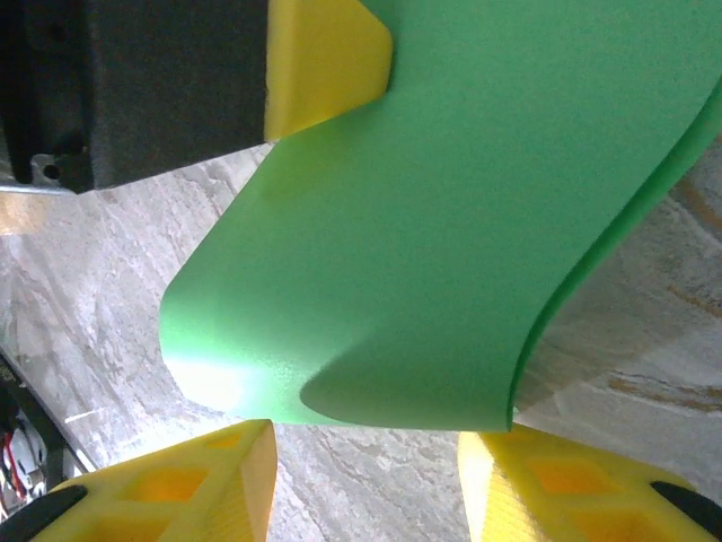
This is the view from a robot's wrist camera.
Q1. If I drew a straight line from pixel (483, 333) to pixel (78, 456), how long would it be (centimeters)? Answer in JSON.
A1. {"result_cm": 30.7}

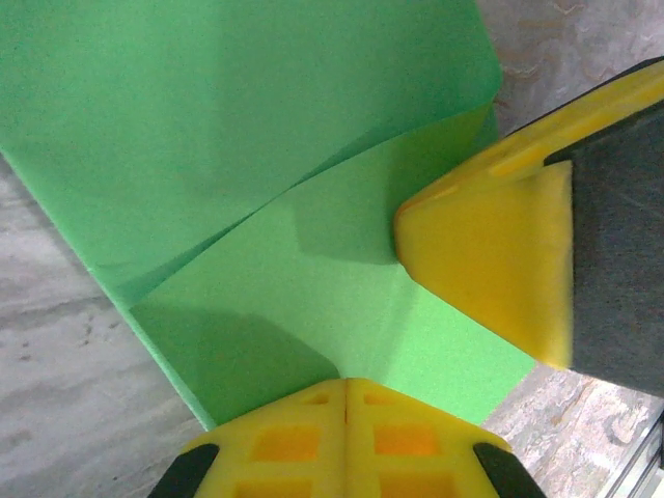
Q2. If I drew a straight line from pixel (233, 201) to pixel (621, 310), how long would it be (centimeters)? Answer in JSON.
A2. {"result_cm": 6.4}

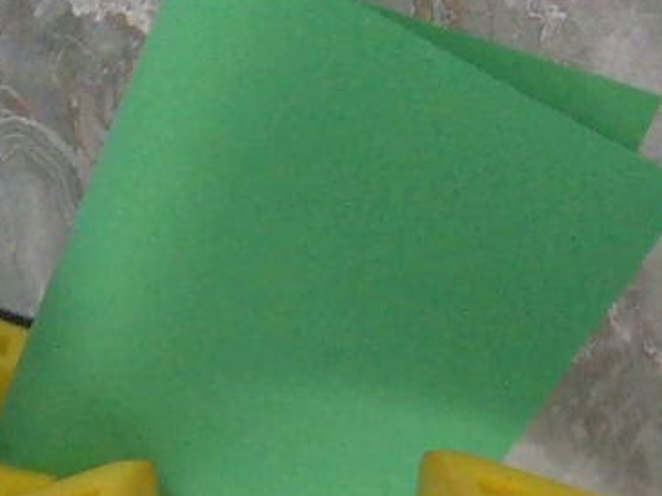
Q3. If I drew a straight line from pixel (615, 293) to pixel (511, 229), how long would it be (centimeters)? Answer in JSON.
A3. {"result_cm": 2.0}

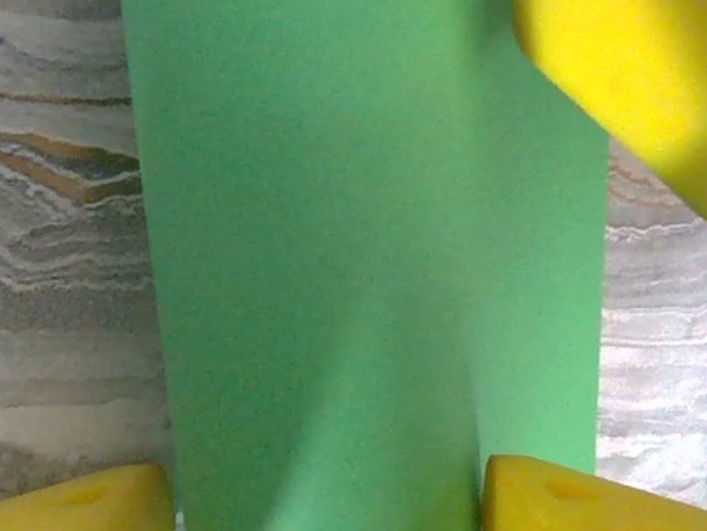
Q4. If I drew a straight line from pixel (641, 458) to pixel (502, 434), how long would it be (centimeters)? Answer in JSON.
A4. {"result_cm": 5.8}

